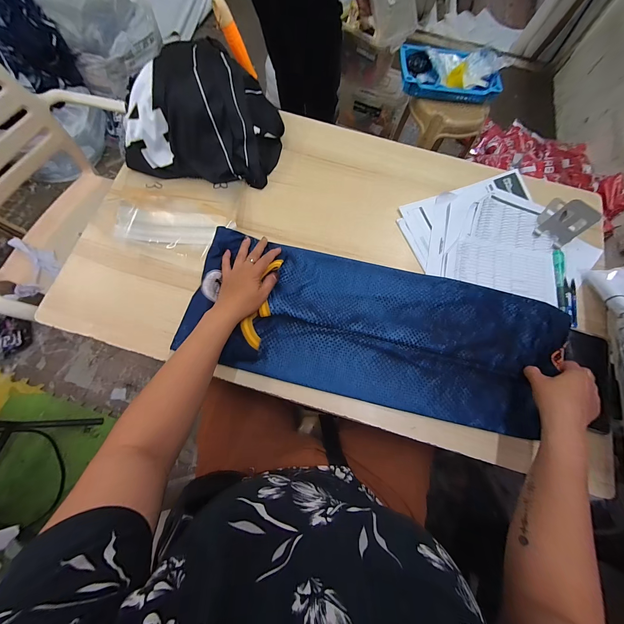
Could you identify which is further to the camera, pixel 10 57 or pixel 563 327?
pixel 10 57

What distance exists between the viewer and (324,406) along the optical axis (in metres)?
0.433

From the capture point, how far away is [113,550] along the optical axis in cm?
18.7

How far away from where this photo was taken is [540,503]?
332mm

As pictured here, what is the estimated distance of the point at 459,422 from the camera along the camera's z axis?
0.427m

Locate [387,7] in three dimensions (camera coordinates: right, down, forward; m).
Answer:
(0.298, -1.199, 1.040)

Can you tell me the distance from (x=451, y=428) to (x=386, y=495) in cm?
16.5

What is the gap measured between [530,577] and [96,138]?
81.61 inches

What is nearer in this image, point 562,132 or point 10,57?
point 10,57

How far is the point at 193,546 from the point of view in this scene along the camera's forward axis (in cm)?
18.9

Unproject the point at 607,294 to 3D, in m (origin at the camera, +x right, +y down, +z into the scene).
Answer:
(0.522, -0.031, 0.466)

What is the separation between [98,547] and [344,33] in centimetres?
166.6

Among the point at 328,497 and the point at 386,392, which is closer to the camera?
the point at 328,497

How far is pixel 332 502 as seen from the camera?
0.858 ft

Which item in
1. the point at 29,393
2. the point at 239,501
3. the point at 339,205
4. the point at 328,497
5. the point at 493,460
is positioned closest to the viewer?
the point at 239,501

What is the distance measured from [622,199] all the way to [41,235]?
215.4cm

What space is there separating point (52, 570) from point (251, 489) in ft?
0.451

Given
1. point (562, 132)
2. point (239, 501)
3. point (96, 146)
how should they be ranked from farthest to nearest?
point (562, 132)
point (96, 146)
point (239, 501)

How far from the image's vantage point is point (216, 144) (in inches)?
19.49

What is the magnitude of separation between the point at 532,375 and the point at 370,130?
147.4cm

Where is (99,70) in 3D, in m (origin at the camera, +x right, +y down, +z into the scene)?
(-1.019, -1.158, 1.266)

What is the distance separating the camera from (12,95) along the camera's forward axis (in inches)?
24.47

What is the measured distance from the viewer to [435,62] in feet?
3.446
